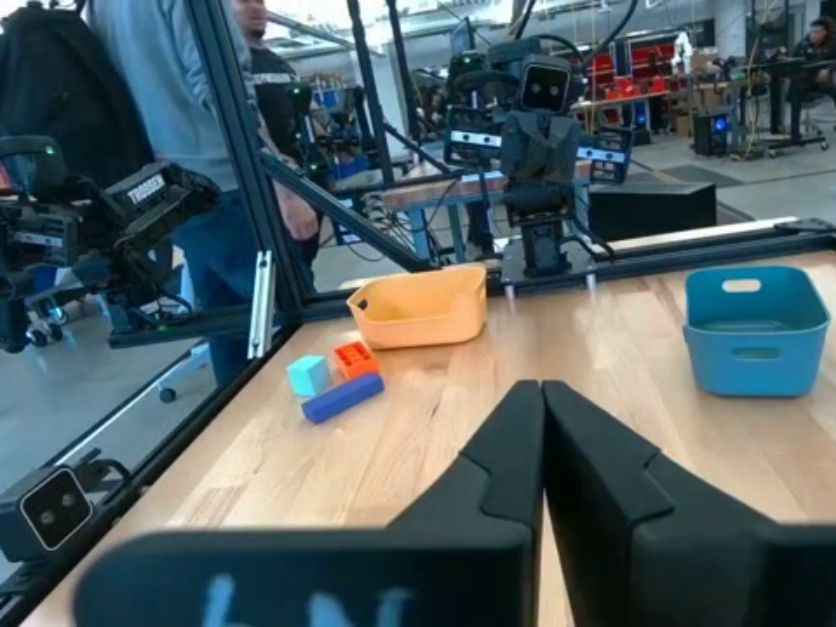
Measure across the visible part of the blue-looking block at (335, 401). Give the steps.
Physical size: about 7.6 cm
Edge pixels: (305, 416), (380, 379)
Size in pixels = sqrt((380 - 305)^2 + (416 - 379)^2) = 84 px
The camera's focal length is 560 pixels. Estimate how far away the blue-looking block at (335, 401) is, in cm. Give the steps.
Distance = focal length * physical size / size in pixels = 560 * 7.6 / 84 = 50.7 cm
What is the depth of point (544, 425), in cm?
8.3
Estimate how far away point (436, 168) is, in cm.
223.9
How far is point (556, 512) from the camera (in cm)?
9.4
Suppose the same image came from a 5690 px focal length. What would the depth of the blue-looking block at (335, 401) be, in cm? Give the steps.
Distance = focal length * physical size / size in pixels = 5690 * 7.6 / 84 = 514.8 cm
